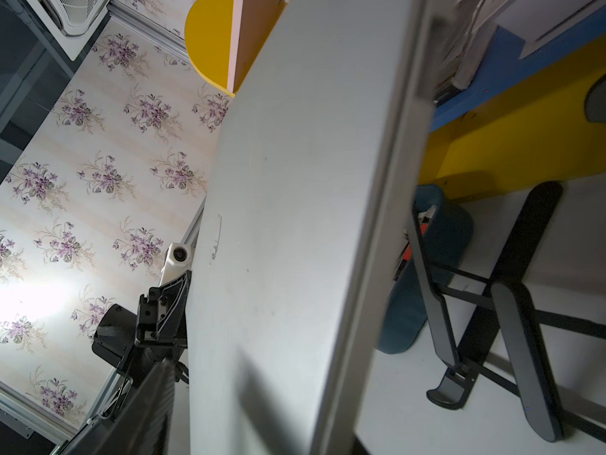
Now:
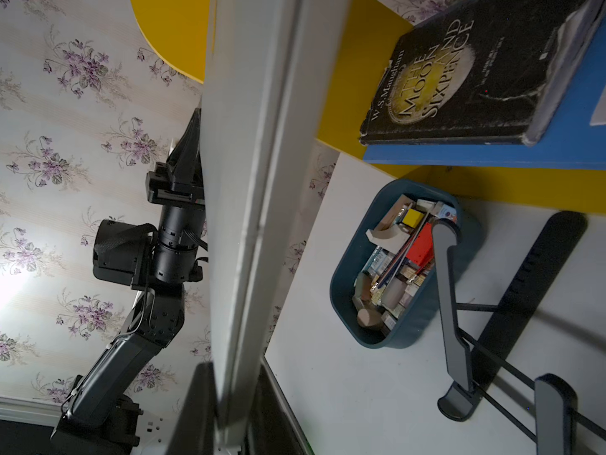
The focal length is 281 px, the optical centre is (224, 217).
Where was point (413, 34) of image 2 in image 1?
hidden
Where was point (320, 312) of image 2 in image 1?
hidden
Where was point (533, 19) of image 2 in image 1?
[463, 21]
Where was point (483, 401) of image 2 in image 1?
[476, 381]
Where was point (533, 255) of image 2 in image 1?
[517, 228]
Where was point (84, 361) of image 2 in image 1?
[81, 365]
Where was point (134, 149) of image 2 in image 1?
[175, 176]
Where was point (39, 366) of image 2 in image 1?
[42, 359]
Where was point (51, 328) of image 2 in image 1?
[64, 322]
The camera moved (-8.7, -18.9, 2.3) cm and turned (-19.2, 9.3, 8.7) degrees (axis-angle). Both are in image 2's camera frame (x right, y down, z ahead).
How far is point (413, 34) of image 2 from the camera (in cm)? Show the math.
In image 1: hidden, so can't triangulate
Depth by eye ≈ 38.5 cm
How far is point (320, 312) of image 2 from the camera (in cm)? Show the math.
In image 1: hidden, so can't triangulate
Depth by eye ≈ 64.1 cm
